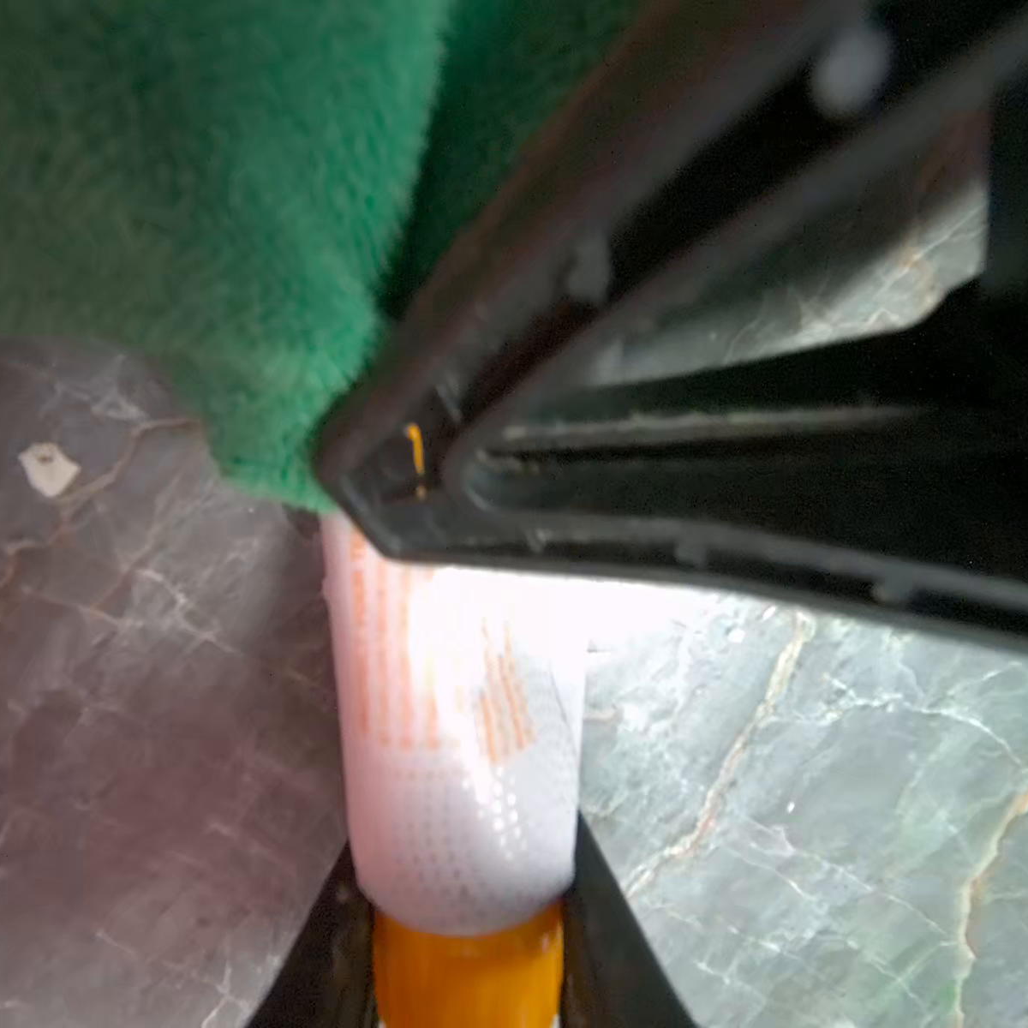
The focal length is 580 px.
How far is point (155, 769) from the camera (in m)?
0.093
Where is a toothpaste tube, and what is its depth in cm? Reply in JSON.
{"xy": [456, 758], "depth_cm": 7.0}
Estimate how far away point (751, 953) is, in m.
0.112
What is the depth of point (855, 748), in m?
0.106
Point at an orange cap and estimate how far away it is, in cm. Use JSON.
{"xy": [465, 975], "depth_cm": 6.8}
